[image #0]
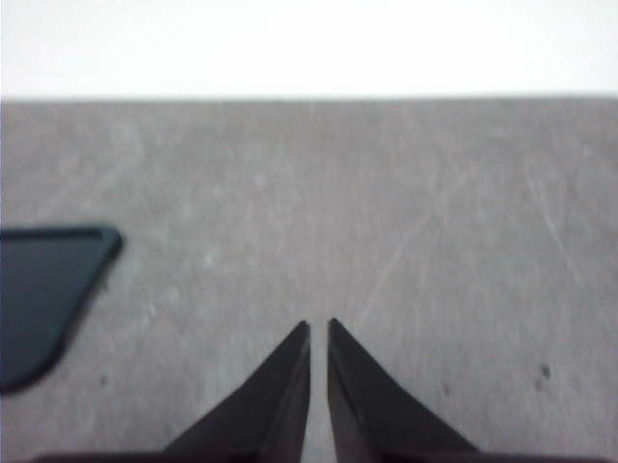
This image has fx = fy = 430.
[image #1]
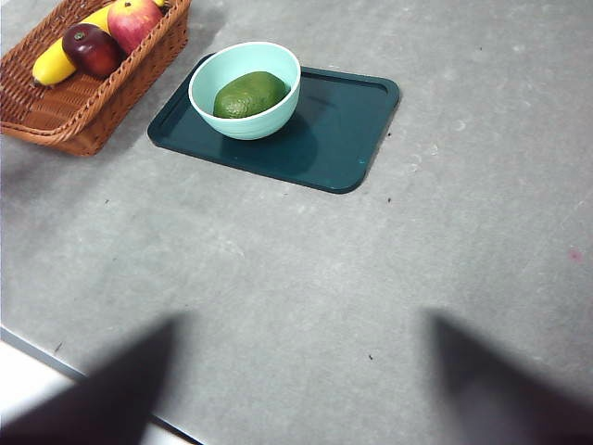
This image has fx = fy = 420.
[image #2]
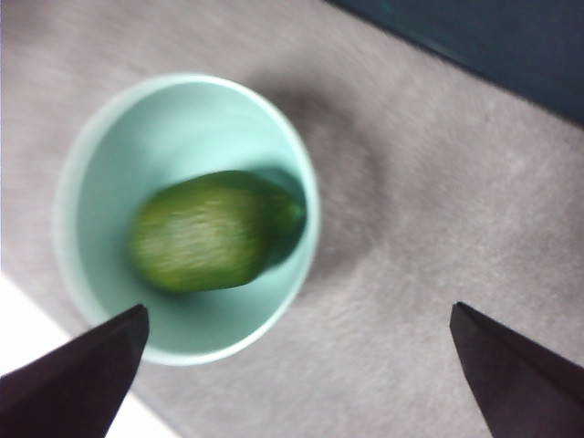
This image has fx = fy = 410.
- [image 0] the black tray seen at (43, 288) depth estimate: 31 centimeters.
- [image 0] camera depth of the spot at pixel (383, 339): 28 centimeters.
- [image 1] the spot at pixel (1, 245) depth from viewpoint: 45 centimeters.
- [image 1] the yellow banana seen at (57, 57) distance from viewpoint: 53 centimeters.
